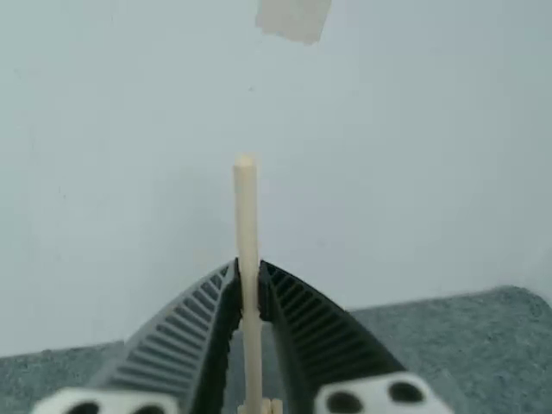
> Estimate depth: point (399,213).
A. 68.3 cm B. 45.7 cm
B
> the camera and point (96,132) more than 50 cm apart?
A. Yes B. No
B
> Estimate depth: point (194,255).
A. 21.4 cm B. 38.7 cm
B
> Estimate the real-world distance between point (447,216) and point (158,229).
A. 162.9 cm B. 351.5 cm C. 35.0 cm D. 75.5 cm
C
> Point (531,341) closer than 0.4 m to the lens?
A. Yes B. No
B
